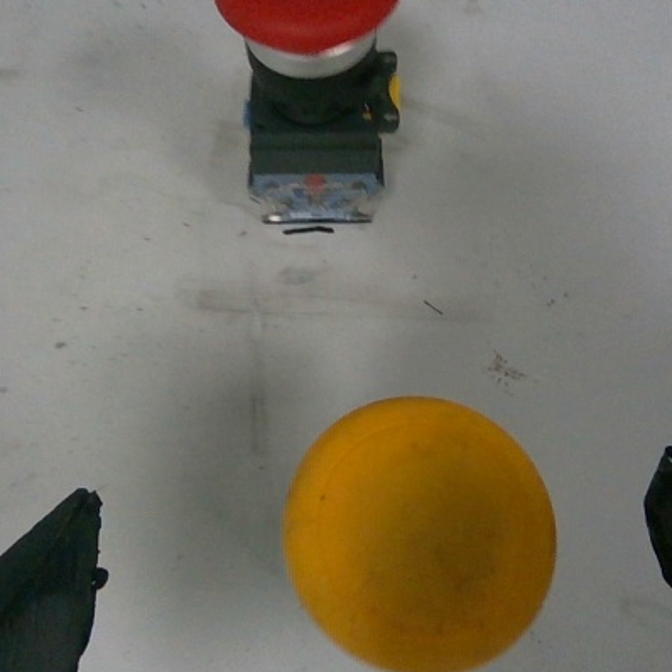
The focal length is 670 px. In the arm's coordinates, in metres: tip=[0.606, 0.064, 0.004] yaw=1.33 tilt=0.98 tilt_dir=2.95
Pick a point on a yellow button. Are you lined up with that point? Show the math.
Yellow button: at (419, 537)
Where the gripper would land if lowered straight down: (346, 491)
Error right in the image ~ 0.009 m
Error up in the image ~ -0.008 m
Image right, in the arm's axes = (cos(yaw), sin(yaw)) = (cos(1.33), sin(1.33)) = (0.238, 0.971)
Image up, in the arm's axes = (-sin(yaw), cos(yaw)) = (-0.971, 0.238)
Move = error right * image right + error up * image up = 0.009 * (0.238, 0.971) + (-0.008) * (-0.971, 0.238) = (0.010, 0.007) m
Target = tip + move = (0.606, 0.064) + (0.010, 0.007) = (0.616, 0.071) m
Distance to move = sqrt(0.010**2 + 0.007**2) = 0.012 m
Lined up (within 0.02 m)? 0.012 < 0.02, so yes
